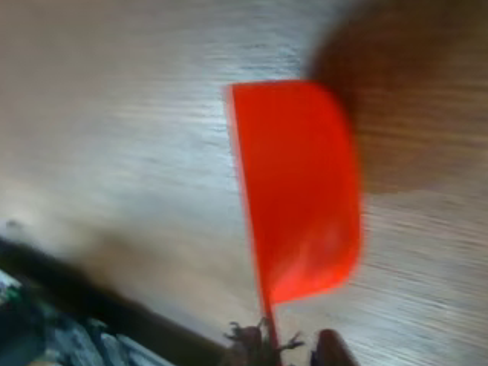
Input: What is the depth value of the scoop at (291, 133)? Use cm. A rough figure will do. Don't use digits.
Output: Eleven centimetres
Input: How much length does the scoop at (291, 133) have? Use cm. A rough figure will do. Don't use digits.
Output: Five centimetres
